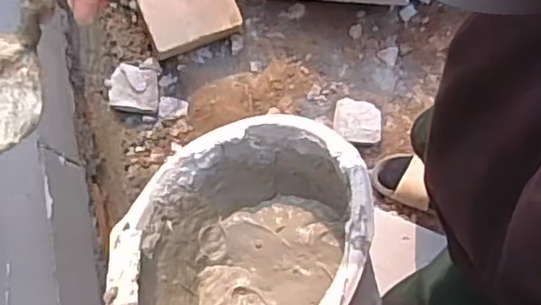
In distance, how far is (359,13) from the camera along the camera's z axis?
1385 mm

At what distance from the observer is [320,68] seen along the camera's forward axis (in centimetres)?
136.0

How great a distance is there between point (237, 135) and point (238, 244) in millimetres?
131

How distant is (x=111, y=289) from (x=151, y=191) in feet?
0.376

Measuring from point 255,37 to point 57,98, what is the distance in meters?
0.483

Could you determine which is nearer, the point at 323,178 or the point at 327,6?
the point at 323,178

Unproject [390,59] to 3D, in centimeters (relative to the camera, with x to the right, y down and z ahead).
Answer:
(27.8, -21.5, 137.2)

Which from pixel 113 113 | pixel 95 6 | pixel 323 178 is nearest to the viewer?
pixel 95 6

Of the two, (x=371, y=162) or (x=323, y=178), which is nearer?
(x=323, y=178)

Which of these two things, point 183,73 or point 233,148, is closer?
point 233,148

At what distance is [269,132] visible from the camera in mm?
644

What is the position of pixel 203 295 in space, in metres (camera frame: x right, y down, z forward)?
(-0.075, 0.160, 0.673)

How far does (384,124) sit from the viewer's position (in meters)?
1.341

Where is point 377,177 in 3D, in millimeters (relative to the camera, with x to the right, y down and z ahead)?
(237, 56, 1313)

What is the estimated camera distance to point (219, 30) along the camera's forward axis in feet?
4.282

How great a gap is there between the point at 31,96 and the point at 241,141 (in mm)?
314

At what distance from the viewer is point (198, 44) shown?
4.333 feet

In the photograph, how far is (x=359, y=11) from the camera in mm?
1382

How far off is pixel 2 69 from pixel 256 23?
1.062m

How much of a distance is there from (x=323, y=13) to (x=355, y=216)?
95.8 centimetres

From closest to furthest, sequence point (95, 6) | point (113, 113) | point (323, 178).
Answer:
point (95, 6) → point (323, 178) → point (113, 113)

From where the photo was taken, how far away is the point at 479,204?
0.507 metres

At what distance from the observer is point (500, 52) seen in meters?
0.392
